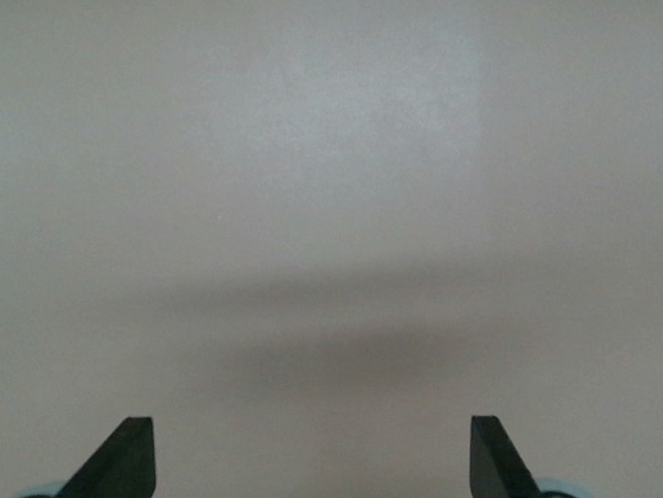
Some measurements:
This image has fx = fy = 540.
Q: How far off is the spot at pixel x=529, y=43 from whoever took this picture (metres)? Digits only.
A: 0.531
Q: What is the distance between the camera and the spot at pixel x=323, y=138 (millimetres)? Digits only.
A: 548
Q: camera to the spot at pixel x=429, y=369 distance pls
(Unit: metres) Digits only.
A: 0.573
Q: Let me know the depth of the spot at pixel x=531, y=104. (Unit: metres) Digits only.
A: 0.538
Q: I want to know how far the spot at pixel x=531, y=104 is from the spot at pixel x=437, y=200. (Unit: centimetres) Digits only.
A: 13.7
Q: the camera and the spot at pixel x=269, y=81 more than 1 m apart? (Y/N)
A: N
